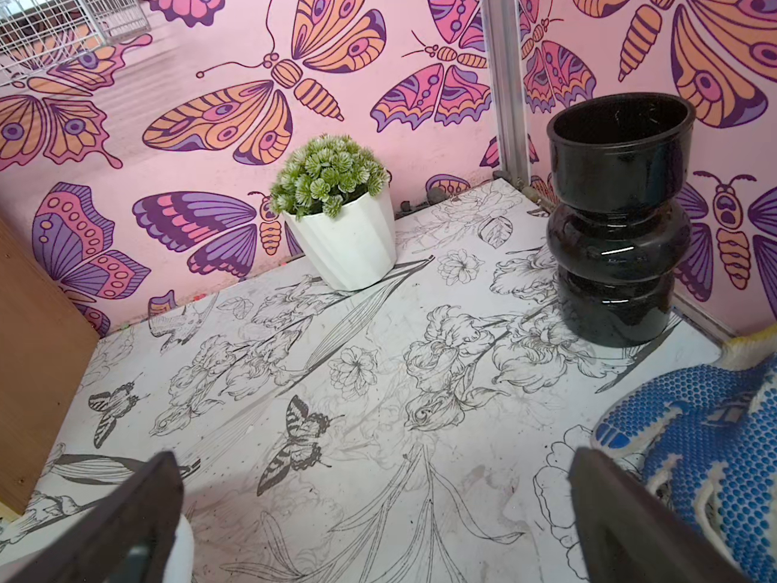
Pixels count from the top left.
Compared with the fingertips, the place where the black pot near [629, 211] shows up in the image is higher.
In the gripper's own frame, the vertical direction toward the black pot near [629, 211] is down.
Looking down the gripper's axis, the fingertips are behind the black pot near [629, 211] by 8.3 inches.
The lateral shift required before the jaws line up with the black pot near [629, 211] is 7.1 inches to the right.
